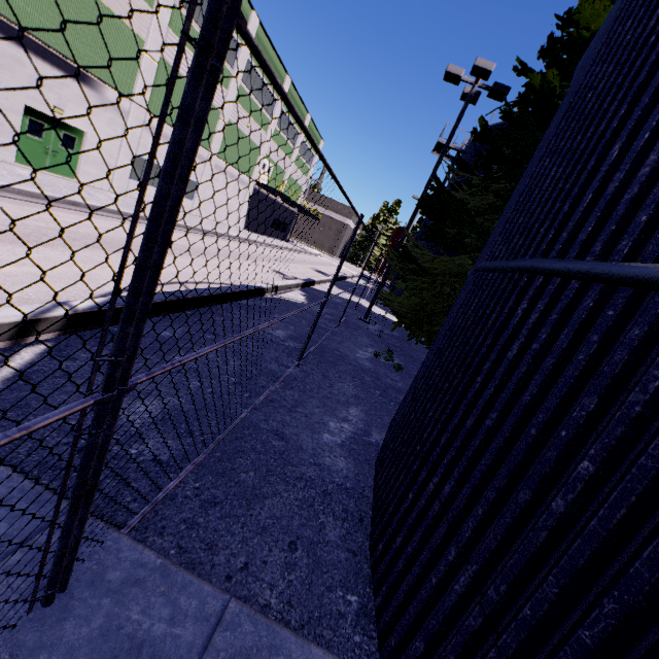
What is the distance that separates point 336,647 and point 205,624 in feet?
3.14

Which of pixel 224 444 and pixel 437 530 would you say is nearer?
pixel 437 530

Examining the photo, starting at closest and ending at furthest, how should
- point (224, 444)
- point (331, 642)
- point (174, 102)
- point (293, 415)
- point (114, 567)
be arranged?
1. point (114, 567)
2. point (331, 642)
3. point (224, 444)
4. point (293, 415)
5. point (174, 102)

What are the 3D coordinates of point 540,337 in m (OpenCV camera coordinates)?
(1.35, 0.05, 2.11)

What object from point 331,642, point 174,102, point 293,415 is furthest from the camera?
point 174,102

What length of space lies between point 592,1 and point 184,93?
577 inches

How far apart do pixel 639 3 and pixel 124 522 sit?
602 cm

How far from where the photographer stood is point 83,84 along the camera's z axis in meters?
15.7

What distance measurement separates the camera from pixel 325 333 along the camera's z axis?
9992 mm

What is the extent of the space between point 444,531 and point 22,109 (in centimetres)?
2103

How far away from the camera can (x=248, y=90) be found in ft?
89.2

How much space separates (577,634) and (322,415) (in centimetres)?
411

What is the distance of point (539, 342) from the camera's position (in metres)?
2.10

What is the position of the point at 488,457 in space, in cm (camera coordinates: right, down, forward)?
(102, 82, 211)

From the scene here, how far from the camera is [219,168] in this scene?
2822cm

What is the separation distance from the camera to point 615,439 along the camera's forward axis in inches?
55.4

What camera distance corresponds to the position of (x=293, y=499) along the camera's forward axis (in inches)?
133

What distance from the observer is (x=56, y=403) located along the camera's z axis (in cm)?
341

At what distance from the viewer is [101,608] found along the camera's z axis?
6.08ft

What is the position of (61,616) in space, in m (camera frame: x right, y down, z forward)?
(-1.43, 1.53, 1.76)

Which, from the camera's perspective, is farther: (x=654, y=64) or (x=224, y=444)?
(x=224, y=444)

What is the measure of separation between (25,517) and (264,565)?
1.66 m

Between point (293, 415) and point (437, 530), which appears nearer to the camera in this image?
point (437, 530)
